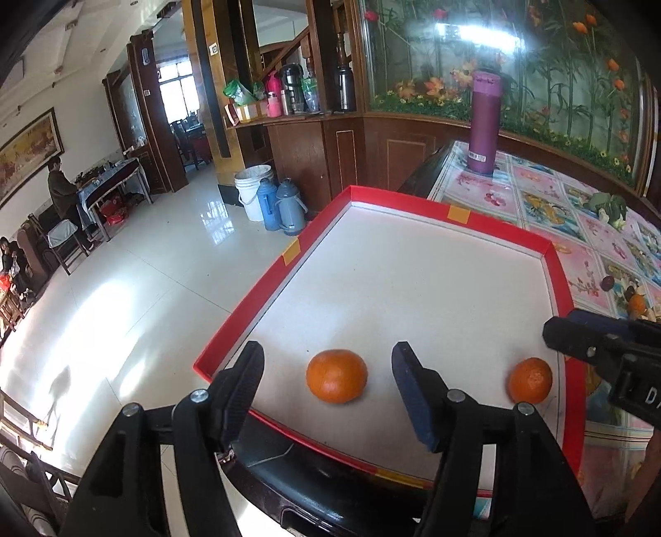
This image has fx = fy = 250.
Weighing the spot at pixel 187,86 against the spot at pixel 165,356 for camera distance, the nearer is the spot at pixel 165,356.
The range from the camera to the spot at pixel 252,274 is 1441 mm.
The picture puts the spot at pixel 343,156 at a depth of 1389 mm.
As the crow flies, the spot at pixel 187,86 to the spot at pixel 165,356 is 4694 mm.
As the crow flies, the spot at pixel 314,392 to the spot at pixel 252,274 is 1385 mm.
